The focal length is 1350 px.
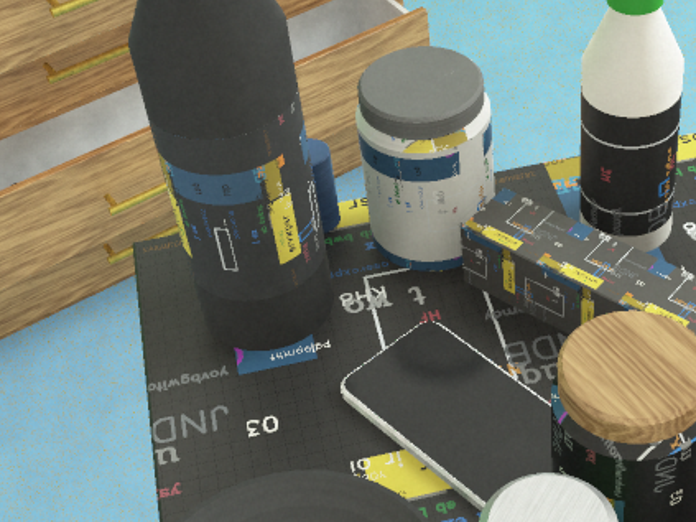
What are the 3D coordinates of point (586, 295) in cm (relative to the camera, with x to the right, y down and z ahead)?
(12.7, 1.8, 71.1)

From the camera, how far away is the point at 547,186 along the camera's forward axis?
83.5 cm

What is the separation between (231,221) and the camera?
0.695 metres

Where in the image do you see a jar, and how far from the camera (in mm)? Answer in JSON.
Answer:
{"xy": [637, 437], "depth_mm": 511}

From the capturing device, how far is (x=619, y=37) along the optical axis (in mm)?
695

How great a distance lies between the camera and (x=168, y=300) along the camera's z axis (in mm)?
799

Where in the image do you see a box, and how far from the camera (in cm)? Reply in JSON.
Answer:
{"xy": [616, 275], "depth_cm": 71.0}

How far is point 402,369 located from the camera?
72.8 centimetres

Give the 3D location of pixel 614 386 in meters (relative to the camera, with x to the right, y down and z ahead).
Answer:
(0.104, 0.049, 0.520)

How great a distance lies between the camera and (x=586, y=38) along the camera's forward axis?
7.420ft

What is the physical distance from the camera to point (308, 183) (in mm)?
712

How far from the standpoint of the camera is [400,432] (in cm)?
69.6
